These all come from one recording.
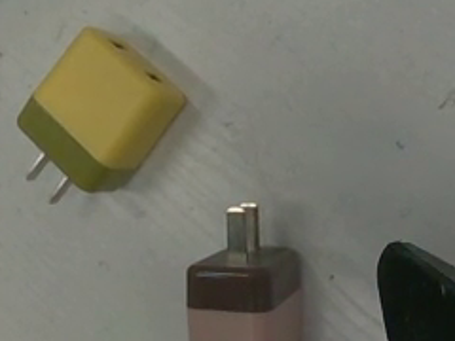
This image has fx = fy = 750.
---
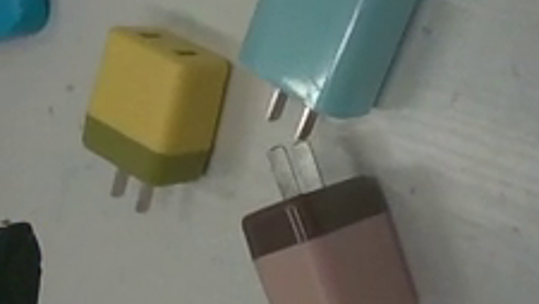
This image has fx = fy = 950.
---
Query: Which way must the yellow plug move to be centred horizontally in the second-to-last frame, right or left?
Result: right
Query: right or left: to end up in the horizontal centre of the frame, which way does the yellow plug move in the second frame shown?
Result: right
